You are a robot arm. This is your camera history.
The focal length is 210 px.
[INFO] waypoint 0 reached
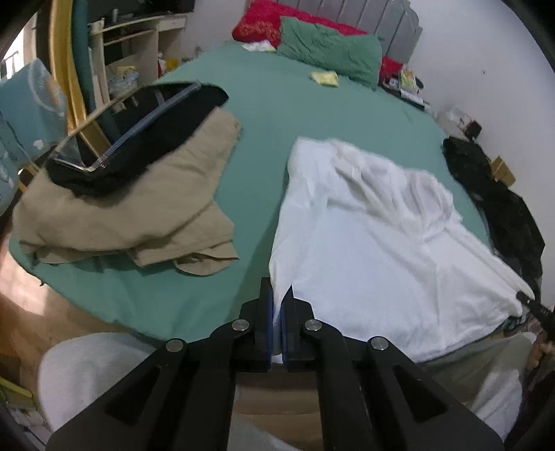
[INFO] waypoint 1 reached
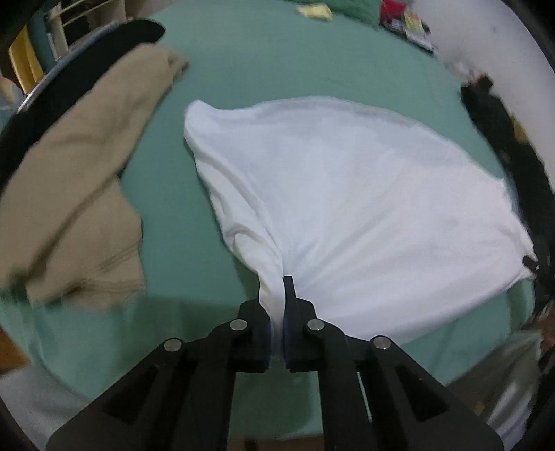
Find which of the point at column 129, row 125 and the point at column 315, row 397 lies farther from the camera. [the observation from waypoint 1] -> The point at column 129, row 125.
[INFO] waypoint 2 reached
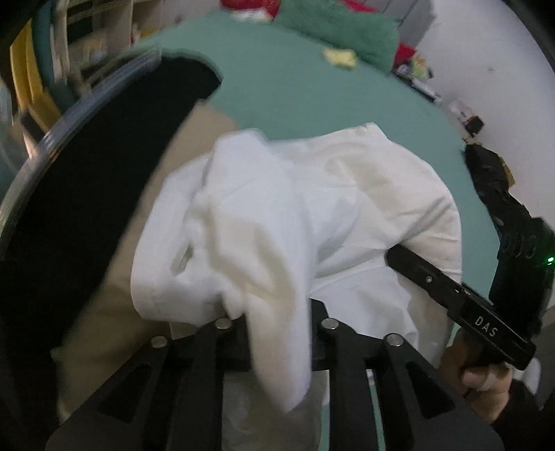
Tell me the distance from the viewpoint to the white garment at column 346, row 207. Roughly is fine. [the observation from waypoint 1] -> 145 millimeters.
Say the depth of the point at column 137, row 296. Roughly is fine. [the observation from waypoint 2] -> 71 millimeters.
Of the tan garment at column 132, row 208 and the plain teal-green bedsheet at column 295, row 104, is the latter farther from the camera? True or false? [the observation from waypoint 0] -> True.
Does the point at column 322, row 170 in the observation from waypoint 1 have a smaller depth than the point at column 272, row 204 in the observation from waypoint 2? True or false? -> False.
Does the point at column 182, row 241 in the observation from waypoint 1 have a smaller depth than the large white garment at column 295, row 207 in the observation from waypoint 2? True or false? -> False.
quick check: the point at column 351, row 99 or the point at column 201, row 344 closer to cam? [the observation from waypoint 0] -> The point at column 201, row 344.
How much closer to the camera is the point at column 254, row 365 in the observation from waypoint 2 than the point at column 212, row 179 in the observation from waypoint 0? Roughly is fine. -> 224 millimeters.
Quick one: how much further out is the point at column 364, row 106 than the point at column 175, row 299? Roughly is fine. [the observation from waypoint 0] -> 471 millimeters.
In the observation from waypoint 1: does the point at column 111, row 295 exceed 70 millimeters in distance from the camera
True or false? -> True.
